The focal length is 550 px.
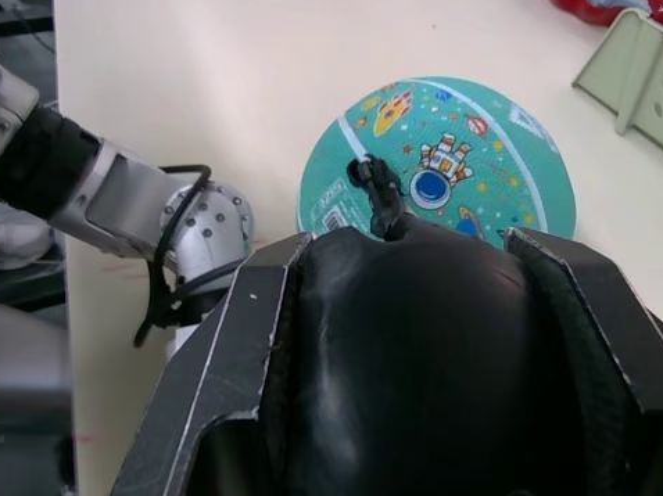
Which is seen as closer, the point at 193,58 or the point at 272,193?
the point at 272,193

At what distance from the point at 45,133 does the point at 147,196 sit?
65 millimetres

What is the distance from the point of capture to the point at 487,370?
6.6 centimetres

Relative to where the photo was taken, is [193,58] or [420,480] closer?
[420,480]

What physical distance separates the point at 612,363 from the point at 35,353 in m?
0.54

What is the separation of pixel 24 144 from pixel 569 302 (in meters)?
0.30

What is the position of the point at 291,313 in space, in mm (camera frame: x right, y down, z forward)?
(-5, 9, 74)

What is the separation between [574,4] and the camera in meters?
0.64

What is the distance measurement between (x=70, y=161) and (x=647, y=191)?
1.574ft

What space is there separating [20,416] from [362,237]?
55.3 centimetres

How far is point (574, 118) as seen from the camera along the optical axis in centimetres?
54.4

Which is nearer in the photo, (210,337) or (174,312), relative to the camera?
(210,337)

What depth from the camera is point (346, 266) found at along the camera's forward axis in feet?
0.25

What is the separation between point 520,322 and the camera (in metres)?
0.07

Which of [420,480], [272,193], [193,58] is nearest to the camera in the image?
[420,480]

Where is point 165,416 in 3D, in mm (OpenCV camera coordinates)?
(-18, 18, 60)

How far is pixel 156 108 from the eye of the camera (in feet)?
1.62

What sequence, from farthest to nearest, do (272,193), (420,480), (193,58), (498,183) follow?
(193,58), (272,193), (498,183), (420,480)

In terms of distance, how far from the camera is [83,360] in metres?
0.35

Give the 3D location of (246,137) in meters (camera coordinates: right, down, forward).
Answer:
(-0.076, -0.098, 0.481)

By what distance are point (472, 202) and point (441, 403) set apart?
231 millimetres

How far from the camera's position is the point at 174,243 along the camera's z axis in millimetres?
327

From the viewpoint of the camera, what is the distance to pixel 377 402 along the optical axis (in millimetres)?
64
